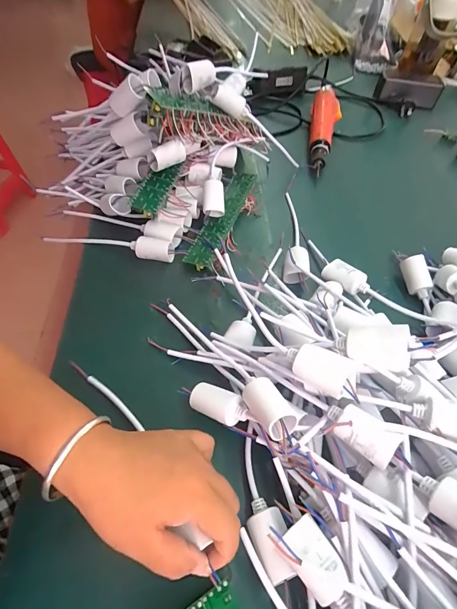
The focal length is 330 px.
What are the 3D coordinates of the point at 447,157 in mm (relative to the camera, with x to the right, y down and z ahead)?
(422, -283, 644)

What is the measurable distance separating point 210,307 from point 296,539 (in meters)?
0.240

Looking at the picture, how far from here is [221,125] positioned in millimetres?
477

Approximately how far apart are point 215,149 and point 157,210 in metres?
0.146

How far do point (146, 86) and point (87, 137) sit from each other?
0.629ft

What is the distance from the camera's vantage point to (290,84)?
722mm

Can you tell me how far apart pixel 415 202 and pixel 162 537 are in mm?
712

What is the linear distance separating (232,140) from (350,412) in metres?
0.412

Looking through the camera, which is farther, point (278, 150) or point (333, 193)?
point (333, 193)

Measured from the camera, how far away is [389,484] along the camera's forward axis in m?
0.248

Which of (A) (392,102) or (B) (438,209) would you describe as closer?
(B) (438,209)

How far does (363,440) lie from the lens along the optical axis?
0.812 ft

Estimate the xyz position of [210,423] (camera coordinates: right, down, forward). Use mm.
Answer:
(-17, 108, 304)

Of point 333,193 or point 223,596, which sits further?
point 333,193

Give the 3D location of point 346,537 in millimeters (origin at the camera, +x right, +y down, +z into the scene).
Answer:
(78, 154, 221)

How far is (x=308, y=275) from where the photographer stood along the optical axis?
406 mm

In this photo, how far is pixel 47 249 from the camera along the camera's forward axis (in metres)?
1.718

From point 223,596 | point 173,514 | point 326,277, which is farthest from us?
point 326,277

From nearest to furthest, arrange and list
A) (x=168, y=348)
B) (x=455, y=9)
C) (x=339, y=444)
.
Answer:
(x=339, y=444), (x=168, y=348), (x=455, y=9)

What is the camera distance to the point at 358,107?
0.751 metres

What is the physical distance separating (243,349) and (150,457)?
133 mm

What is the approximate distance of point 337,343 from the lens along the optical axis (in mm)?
279

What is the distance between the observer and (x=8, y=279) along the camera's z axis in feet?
5.900
